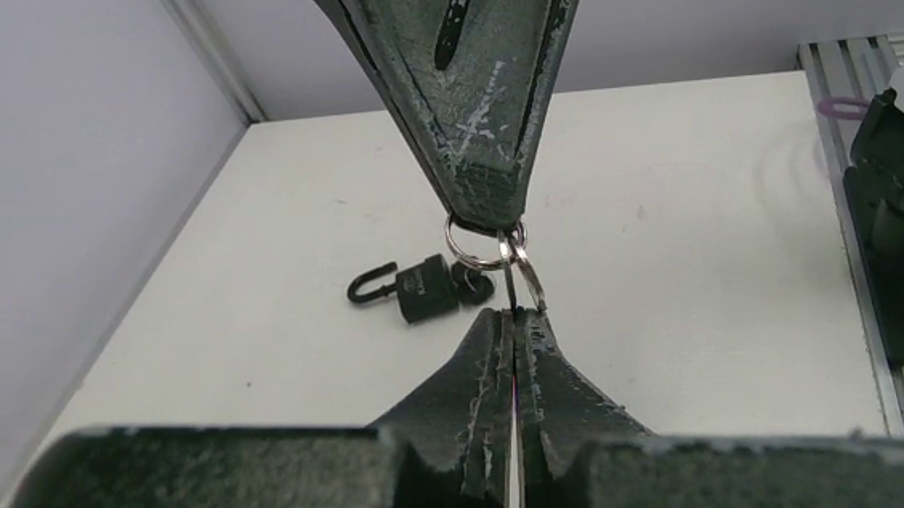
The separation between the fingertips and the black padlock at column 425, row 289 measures 41 centimetres.
